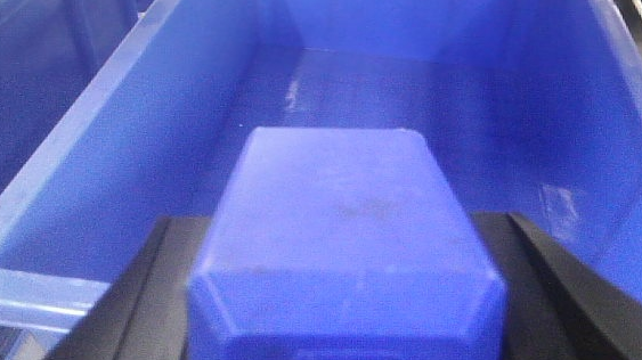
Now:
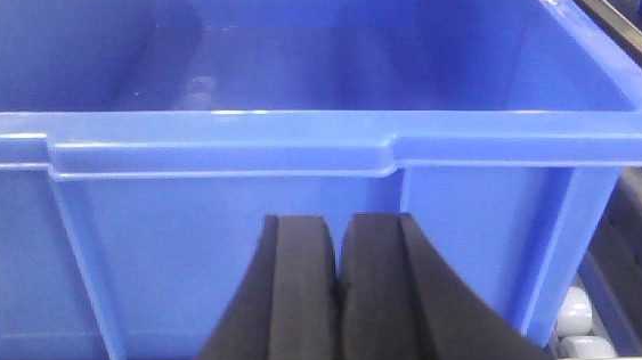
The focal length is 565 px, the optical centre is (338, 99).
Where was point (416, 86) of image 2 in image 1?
[510, 150]
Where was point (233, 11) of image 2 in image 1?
[334, 37]
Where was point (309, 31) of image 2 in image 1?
[407, 64]
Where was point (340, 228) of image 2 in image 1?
out of view
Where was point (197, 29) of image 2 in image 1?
[299, 50]
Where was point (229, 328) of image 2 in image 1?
on the gripper
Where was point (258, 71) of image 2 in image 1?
[354, 110]
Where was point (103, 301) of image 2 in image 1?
out of view
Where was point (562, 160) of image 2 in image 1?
out of view
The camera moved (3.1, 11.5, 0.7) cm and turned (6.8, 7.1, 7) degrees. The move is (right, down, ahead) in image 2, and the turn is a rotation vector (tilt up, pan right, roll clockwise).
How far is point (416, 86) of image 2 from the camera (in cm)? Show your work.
Match in image 1: (510, 150)
Lens distortion: small
With the camera's turn undone = (510, 150) rotated by (-6.8, -7.1, -7) degrees = (447, 199)
Disparity in y = 199 - 86 = 113 px
Pixels from centre = 199 - 99 = 100 px
Depth = (focal length * move down - pixels from centre * move ahead) / disparity = (565 * 11.5 - 100 * 0.7) / 113 = (6497.5 - 70) / 113 = 6427.5 / 113 = 56.9 cm
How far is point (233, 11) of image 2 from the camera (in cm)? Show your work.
Match in image 1: (334, 37)
Lens distortion: small
With the camera's turn undone = (334, 37) rotated by (-6.8, -7.1, -7) degrees = (260, 109)
Disparity in y = 109 - 11 = 98 px
Pixels from centre = 109 - 99 = 10 px
Depth = (focal length * move down - pixels from centre * move ahead) / disparity = (565 * 11.5 - 10 * 0.7) / 98 = (6497.5 - 7) / 98 = 6490.5 / 98 = 66.2 cm
